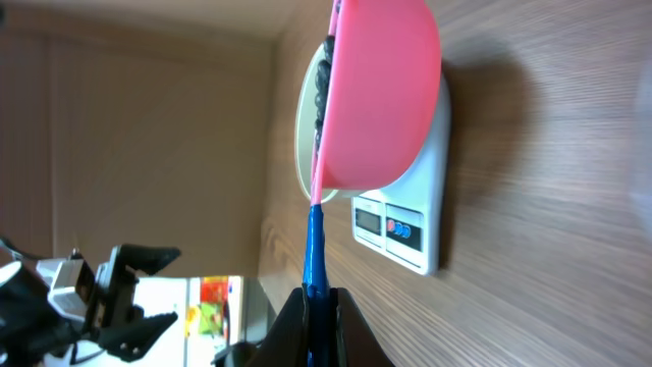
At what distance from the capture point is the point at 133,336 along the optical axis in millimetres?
379

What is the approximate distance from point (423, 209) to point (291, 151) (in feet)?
1.73

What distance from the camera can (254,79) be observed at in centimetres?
105.0

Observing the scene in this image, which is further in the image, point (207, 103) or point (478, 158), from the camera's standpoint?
point (207, 103)

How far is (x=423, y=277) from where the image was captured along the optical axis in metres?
0.34

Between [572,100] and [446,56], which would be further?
[446,56]

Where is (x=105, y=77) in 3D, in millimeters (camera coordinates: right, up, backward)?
(-608, 294, -916)

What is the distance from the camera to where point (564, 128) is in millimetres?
213

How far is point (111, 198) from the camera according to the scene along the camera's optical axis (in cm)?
95.6

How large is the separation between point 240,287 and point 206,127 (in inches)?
60.88

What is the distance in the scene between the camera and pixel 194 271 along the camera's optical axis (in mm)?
1056

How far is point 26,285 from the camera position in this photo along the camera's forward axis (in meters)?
0.39

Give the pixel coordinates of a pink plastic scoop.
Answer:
(387, 93)

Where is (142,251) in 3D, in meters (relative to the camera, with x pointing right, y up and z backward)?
(-0.246, -0.093, -0.448)

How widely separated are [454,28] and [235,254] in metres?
0.96

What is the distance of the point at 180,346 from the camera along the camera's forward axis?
2409 millimetres

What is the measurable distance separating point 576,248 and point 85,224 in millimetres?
1124

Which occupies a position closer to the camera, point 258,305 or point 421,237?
point 421,237
